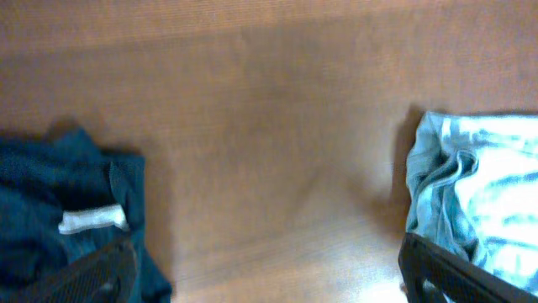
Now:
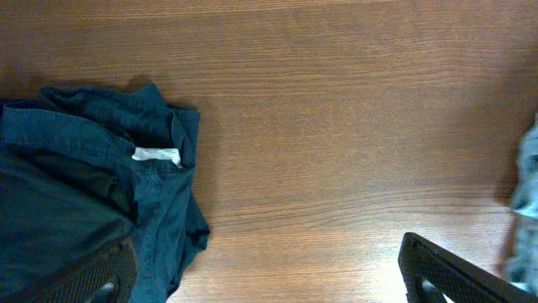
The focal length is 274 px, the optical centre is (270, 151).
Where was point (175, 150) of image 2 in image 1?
[117, 207]
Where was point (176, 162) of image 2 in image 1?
[120, 223]
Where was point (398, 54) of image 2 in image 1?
[358, 70]
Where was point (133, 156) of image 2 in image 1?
[60, 227]
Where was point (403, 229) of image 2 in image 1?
[379, 252]
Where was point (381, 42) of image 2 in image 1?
[339, 59]
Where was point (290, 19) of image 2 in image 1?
[239, 39]
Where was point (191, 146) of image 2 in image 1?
[137, 201]
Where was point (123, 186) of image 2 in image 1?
[55, 258]
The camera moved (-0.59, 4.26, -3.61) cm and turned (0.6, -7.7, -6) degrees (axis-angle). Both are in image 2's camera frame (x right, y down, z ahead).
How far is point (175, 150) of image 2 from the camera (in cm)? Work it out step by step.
Match in image 1: (117, 207)
Lens distortion: small
Corrected for the turn = (117, 207) rotated by (-0.6, 7.7, 6) degrees = (157, 193)
Parallax in y = 193 − 150 = 43 px
Pixels from centre = 193 − 151 = 42 px
Depth = (focal length × move down − pixels from centre × move ahead) / parallax = (274 × 4.26 − 42 × (-3.61)) / 43 = (1167.24 − (-151.62)) / 43 = 1318.86 / 43 = 30.7 cm
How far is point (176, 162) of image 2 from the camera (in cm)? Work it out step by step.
Match in image 1: (120, 223)
Lens distortion: small
Corrected for the turn = (120, 223) rotated by (-0.6, 7.7, 6) degrees = (158, 208)
Parallax in y = 208 − 162 = 46 px
Pixels from centre = 208 − 151 = 57 px
Depth = (focal length × move down − pixels from centre × move ahead) / parallax = (274 × 4.26 − 57 × (-3.61)) / 46 = (1167.24 − (-205.77)) / 46 = 1373.01 / 46 = 29.8 cm
